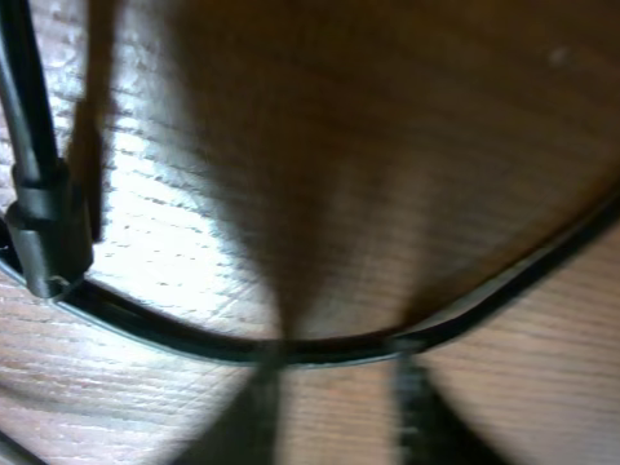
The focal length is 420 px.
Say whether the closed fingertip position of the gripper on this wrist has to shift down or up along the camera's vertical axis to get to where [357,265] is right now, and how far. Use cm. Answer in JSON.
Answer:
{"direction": "up", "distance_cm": 2.7}

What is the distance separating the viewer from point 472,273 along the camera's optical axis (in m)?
0.09

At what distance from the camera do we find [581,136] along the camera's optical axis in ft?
0.24

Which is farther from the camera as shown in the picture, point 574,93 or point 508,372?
point 508,372

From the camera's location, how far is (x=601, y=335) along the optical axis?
0.370ft

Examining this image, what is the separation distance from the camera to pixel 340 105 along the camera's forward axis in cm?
6.7

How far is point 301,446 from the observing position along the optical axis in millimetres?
135

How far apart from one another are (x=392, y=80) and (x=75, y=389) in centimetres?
10.4

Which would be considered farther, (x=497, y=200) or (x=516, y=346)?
(x=516, y=346)

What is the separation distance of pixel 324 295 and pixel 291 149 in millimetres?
36

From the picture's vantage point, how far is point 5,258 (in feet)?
0.26

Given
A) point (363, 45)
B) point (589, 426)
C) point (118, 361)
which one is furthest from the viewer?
point (589, 426)

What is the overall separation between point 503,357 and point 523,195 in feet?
0.18

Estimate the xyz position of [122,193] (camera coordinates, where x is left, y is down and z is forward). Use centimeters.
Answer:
(3.2, -0.7, 7.3)

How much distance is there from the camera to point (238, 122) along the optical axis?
0.07 m

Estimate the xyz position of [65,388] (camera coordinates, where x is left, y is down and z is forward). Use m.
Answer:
(0.061, 0.039, 0.105)

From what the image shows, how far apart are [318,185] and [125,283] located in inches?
1.75

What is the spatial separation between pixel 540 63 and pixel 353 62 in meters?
0.03

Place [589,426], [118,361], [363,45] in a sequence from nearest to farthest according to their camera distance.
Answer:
1. [363,45]
2. [118,361]
3. [589,426]

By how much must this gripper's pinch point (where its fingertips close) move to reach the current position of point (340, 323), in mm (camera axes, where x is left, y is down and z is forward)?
(-4, -13, 5)

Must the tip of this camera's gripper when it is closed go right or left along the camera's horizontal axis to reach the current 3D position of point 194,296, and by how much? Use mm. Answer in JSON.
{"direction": "left", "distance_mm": 28}

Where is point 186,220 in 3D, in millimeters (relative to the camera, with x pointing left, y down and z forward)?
(23, -2, 78)

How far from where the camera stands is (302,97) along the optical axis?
2.58 inches

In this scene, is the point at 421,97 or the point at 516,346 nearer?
the point at 421,97

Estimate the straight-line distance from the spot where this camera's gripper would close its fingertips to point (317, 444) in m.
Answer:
0.05

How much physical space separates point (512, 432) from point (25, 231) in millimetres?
155

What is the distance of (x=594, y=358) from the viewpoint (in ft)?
0.39
